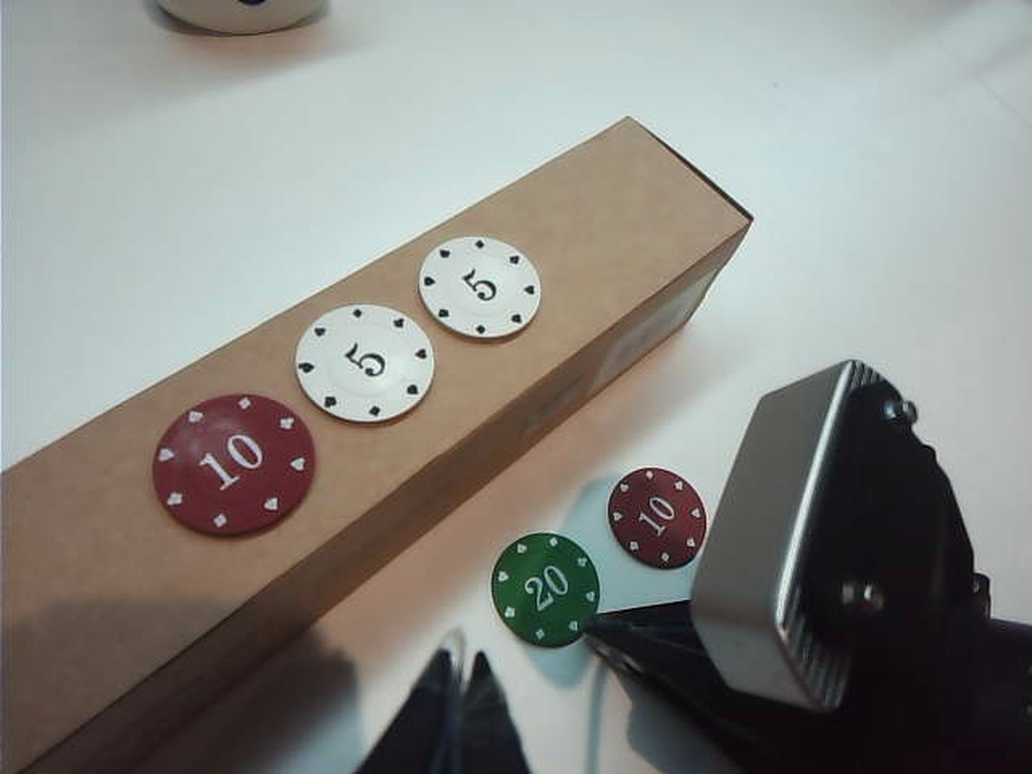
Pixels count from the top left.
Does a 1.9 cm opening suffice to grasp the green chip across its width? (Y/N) N
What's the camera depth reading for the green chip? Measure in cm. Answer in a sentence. I'd estimate 25.8 cm.
